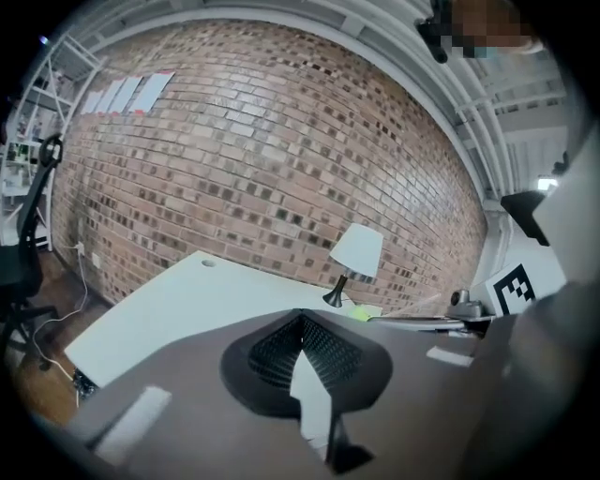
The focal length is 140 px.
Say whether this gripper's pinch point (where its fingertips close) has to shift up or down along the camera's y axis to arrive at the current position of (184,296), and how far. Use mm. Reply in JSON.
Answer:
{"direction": "down", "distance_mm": 98}

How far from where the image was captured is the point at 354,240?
1.696 feet

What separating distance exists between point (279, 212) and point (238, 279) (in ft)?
1.10

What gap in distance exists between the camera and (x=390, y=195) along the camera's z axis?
74.0 centimetres

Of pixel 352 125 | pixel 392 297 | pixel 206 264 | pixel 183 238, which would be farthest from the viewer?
pixel 392 297

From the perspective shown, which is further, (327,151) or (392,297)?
(392,297)

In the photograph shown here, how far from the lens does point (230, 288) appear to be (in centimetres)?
42.8

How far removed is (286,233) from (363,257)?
0.35m

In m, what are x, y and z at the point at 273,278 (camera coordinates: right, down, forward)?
(-0.119, 0.181, 0.622)

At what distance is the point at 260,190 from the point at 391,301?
1160 millimetres

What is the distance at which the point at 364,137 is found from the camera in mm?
641

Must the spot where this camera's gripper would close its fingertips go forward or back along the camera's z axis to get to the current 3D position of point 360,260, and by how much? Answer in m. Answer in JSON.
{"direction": "forward", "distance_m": 0.380}

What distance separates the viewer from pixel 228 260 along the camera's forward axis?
616 millimetres

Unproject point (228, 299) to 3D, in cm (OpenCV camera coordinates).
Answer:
(-20.9, 17.8, 37.2)

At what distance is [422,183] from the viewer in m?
0.79

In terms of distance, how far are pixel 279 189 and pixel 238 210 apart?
20.5 cm

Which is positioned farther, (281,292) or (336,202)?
(336,202)

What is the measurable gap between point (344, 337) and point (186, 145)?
0.84 m

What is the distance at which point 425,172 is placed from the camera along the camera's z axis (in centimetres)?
77.8

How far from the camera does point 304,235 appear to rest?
672mm

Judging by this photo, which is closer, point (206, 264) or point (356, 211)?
point (206, 264)

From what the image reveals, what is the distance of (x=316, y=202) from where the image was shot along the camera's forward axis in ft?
2.15

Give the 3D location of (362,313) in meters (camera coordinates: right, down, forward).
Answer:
(0.246, 0.292, 0.489)

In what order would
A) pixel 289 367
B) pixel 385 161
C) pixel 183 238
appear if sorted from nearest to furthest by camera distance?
pixel 289 367
pixel 183 238
pixel 385 161

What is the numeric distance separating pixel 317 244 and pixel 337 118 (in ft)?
2.21

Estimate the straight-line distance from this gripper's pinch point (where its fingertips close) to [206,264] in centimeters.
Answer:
53.4

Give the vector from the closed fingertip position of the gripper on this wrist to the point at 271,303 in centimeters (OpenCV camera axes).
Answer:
(-10.2, 16.2, 33.4)
